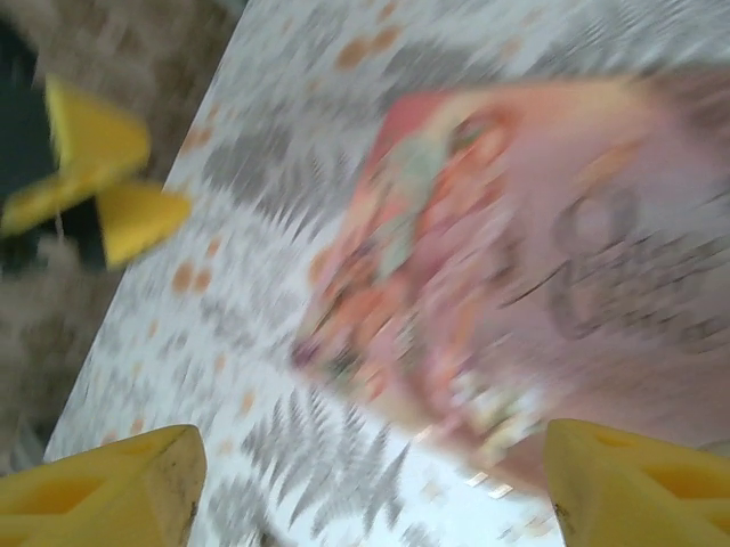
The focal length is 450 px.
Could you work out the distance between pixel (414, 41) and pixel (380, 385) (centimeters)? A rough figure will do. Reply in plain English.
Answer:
Going straight from pixel (414, 41) to pixel (380, 385) covers 33 centimeters.
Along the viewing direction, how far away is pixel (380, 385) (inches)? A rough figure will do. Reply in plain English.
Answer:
In this image, the depth of pixel (380, 385) is roughly 8 inches.
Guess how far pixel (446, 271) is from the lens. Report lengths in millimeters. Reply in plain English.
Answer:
From the lens, pixel (446, 271) is about 210 millimeters away.
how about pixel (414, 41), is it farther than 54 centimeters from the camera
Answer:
No.
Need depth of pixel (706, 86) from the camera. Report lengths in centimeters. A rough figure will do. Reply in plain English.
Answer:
Pixel (706, 86) appears at a camera distance of 17 centimeters.
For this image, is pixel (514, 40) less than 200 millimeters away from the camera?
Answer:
No.
